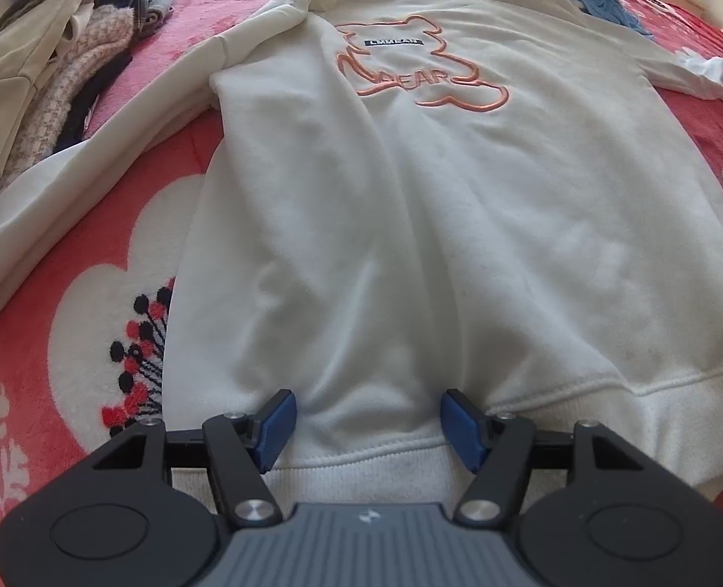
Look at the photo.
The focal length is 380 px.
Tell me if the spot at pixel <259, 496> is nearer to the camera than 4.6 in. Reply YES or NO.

YES

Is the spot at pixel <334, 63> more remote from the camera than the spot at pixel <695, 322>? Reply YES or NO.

YES

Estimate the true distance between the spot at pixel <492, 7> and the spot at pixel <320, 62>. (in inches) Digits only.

10.6

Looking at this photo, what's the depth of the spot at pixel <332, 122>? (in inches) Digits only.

8.3

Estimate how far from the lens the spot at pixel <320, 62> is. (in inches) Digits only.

9.7

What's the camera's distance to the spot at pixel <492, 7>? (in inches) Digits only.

13.6

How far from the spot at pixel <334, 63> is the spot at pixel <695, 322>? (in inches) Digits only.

11.5

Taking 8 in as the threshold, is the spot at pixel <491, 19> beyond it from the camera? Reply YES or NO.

YES

